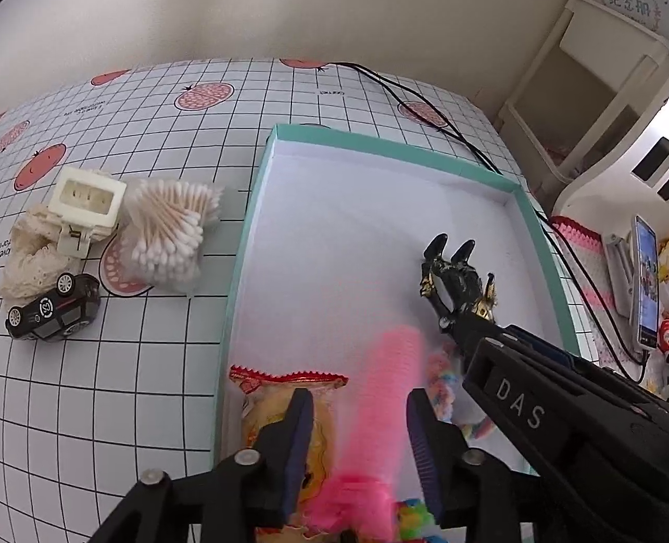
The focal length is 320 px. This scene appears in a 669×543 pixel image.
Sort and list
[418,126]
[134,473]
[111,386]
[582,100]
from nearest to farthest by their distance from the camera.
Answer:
[134,473] < [111,386] < [418,126] < [582,100]

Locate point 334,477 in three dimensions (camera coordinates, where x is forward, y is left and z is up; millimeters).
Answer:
(117, 1, -88)

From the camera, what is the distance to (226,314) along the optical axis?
146 millimetres

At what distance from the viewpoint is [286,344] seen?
0.172 metres

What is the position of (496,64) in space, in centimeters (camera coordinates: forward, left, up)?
(41.7, -26.6, 37.4)

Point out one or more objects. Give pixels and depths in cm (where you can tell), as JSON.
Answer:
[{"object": "snack packet", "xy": [276, 406], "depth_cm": 13.1}, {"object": "multicolour block toy", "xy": [401, 541], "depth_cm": 9.7}, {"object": "blurred pink comb-like toy", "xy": [390, 385], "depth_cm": 15.3}, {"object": "teal-rimmed white box", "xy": [250, 229], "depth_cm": 18.3}, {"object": "black toy car", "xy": [54, 310]}, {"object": "cream plug adapter", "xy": [86, 203]}]

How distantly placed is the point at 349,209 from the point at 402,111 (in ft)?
0.663

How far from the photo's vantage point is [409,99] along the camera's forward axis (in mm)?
374

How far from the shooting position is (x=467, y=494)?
0.187 feet

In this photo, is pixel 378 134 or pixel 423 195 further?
pixel 378 134

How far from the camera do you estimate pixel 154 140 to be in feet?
0.820

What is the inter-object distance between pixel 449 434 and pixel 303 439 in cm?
4.4

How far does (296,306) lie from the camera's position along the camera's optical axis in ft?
0.608

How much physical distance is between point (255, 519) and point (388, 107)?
1.297 ft

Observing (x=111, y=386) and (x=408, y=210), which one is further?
(x=408, y=210)

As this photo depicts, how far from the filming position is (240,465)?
6.7 centimetres

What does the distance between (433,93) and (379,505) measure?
0.487 meters

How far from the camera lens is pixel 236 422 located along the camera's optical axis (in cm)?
13.0
